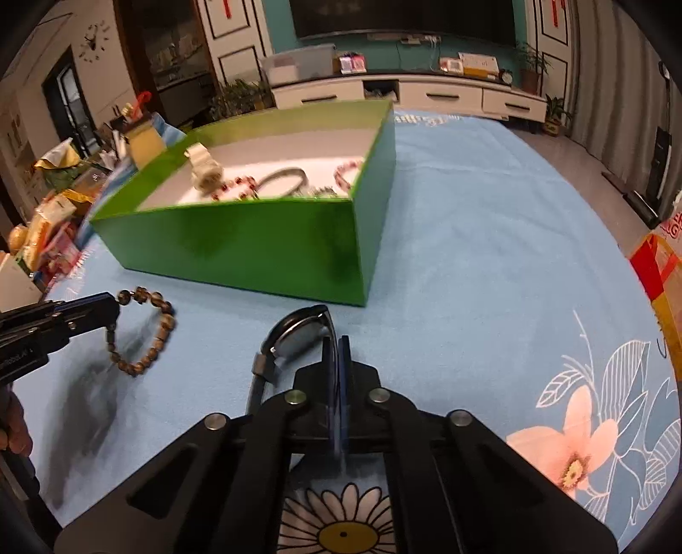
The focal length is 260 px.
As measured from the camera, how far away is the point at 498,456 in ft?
0.155

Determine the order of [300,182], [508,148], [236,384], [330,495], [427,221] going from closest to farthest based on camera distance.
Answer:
[330,495] < [236,384] < [427,221] < [300,182] < [508,148]

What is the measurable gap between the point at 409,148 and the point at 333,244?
0.248m

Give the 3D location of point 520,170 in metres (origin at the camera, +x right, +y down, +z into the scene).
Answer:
(0.225, -0.131, 0.244)

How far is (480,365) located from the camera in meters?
0.120

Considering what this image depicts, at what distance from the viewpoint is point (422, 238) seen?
0.187m

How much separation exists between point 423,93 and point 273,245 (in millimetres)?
1839

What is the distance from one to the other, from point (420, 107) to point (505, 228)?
175.1 centimetres

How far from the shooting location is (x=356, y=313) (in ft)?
0.507

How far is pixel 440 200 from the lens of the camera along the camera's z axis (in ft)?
0.707

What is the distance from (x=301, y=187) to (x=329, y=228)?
6.31 inches

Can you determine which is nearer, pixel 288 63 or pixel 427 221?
pixel 427 221

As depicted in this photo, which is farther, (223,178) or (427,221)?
(223,178)

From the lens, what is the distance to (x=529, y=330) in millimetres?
125

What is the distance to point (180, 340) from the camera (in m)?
0.157

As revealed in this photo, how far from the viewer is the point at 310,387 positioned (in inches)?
3.42

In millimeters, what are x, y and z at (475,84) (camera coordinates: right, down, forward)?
(945, -1325, 1242)

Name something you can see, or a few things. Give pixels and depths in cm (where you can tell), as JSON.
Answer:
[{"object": "brown wooden bead bracelet", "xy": [143, 335]}, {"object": "black watch", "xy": [299, 335], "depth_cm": 12.5}]
